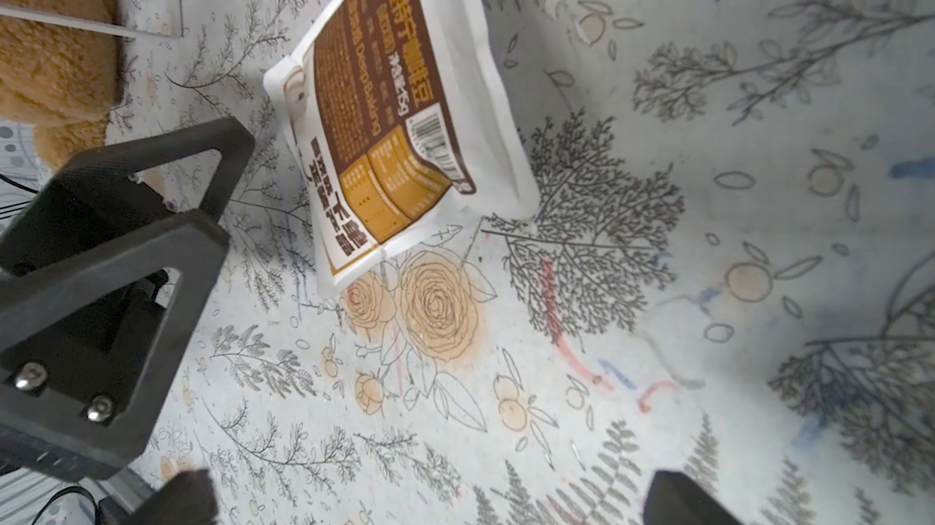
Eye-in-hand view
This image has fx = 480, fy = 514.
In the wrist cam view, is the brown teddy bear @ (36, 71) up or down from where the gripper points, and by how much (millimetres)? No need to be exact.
35 mm up.
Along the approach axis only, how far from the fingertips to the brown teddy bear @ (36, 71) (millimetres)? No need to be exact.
About 248 mm.
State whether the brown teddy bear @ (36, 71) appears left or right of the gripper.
Left.
